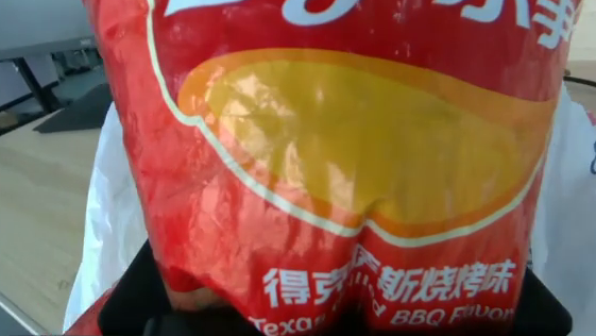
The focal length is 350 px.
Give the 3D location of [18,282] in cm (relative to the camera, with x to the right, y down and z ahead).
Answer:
(-23.3, 9.5, 28.1)

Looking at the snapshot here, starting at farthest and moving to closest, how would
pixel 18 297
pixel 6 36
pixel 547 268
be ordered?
pixel 6 36
pixel 18 297
pixel 547 268

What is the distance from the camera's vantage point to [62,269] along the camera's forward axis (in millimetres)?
279

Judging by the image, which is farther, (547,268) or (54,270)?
(54,270)

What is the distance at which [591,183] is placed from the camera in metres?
0.151

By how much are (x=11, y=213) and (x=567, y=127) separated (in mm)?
489

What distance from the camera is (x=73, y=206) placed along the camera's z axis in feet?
1.146

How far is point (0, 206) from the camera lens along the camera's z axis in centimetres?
38.1

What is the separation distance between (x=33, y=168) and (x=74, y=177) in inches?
3.66

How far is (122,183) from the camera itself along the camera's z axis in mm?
150

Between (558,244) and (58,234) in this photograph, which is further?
(58,234)

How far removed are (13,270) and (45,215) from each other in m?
0.070

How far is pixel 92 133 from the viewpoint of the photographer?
0.490 meters

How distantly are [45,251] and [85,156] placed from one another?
0.167m

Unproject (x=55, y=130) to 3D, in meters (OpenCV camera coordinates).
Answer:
(-0.373, -0.058, 0.519)

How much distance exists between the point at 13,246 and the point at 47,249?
0.045 m

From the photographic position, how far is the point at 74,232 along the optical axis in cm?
31.5

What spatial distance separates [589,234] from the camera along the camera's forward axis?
5.45 inches

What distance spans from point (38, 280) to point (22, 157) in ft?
0.937

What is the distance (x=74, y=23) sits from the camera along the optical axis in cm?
48.5

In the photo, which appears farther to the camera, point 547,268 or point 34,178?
point 34,178

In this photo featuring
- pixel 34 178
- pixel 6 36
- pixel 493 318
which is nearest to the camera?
pixel 493 318

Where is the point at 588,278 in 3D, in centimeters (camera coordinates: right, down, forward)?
(10.7, 4.1, 13.1)
